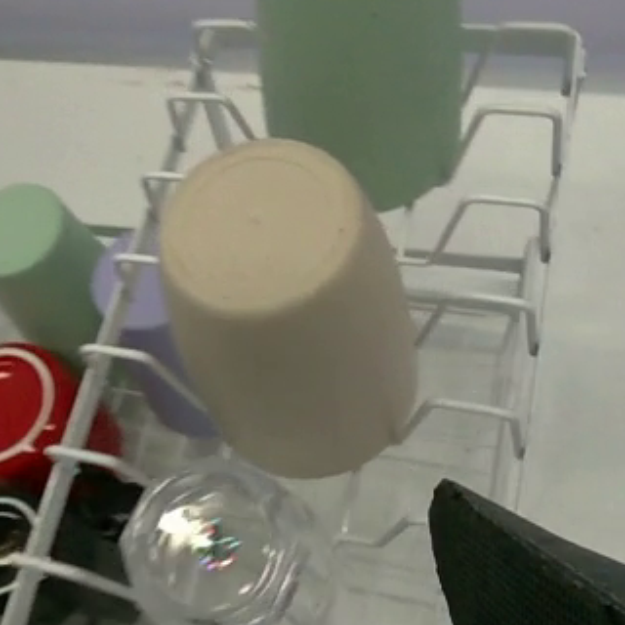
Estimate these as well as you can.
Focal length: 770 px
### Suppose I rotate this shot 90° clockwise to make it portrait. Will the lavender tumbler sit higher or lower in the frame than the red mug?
lower

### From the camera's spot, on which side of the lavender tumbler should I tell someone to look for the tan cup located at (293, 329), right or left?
right

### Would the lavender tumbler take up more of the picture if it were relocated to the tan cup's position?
yes

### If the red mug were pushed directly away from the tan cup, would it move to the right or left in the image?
left

